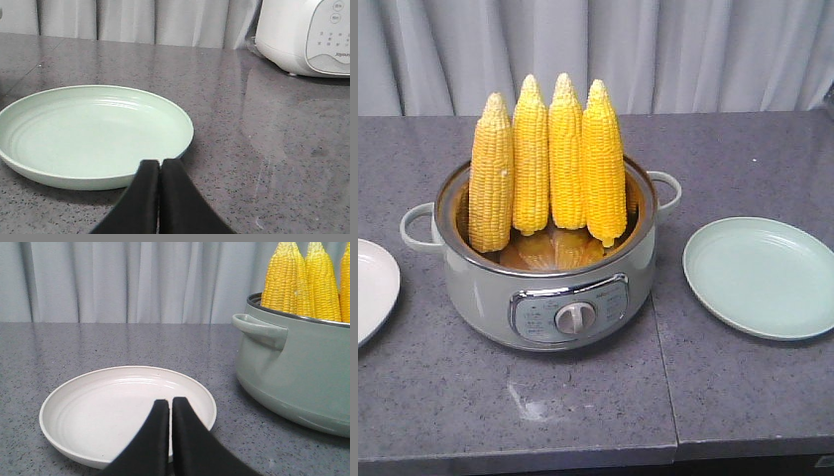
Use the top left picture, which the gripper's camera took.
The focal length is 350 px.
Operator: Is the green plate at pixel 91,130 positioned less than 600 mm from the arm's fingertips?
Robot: yep
